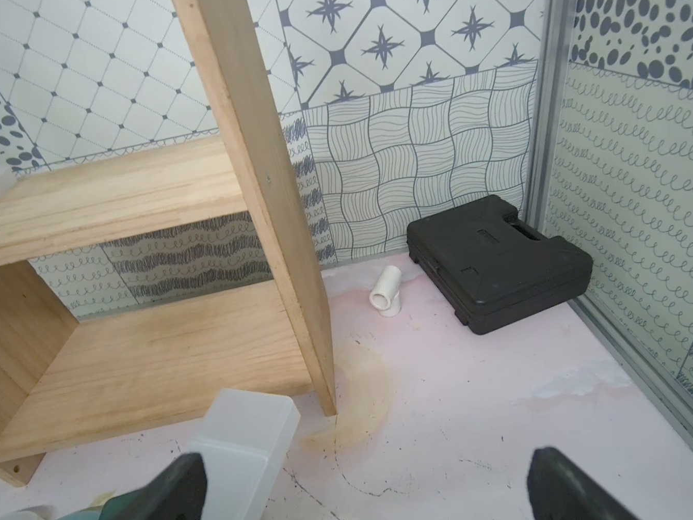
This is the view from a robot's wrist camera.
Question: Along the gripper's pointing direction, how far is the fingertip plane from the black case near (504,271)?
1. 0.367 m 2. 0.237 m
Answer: 1

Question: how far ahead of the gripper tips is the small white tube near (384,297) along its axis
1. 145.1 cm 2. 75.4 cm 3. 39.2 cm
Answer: 3

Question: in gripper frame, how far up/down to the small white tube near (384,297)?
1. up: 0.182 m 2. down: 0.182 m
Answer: 2

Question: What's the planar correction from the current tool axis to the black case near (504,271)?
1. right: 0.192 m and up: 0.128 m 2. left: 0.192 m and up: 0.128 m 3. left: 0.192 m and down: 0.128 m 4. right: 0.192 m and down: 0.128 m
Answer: 4

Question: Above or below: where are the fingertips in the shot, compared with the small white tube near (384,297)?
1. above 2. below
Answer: 2

